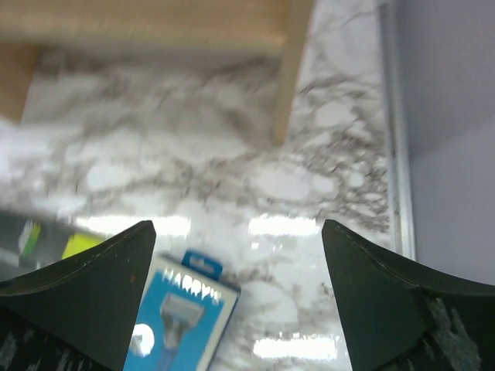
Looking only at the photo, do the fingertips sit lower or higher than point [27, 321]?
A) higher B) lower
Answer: A)
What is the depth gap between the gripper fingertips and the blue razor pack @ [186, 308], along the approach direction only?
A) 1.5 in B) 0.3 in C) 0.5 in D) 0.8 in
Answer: A)
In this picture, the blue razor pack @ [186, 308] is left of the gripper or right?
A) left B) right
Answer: A)
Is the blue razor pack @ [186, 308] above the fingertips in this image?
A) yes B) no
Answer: B)
